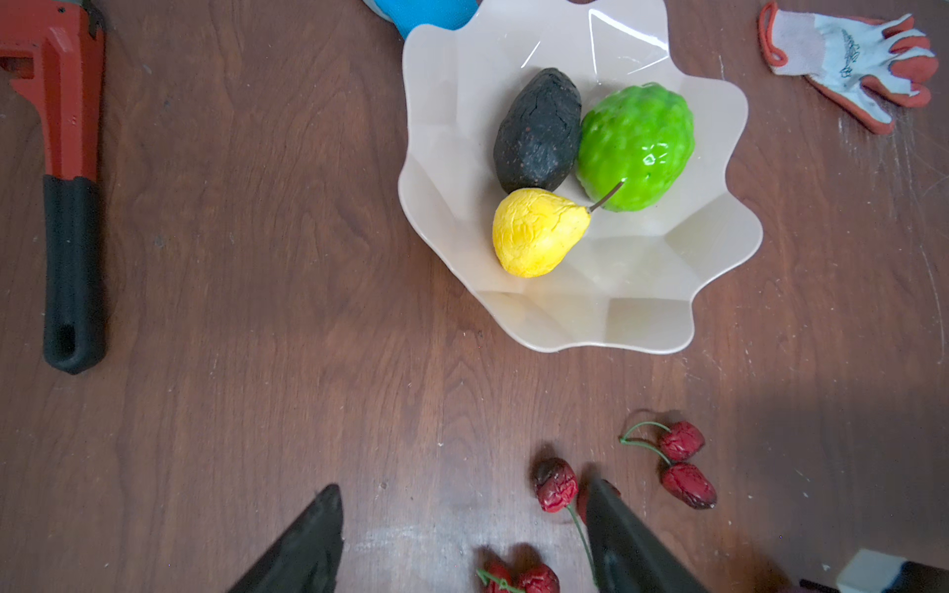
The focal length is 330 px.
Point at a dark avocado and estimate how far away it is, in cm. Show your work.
Pixel: (539, 132)
Endpoints: (501, 122), (578, 143)
Span in the image = √((578 - 501)² + (143 - 122)²) = 80 px
Physical span ≈ 5.4 cm
Distance = focal length · physical span / span in the image = 330 · 5.4 / 80 = 22.3 cm
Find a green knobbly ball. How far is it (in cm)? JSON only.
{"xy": [637, 141], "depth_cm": 21.0}
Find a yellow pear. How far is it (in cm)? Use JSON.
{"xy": [541, 223], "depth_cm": 20.0}
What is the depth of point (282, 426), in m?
0.218
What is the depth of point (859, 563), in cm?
25.2
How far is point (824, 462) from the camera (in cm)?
29.7
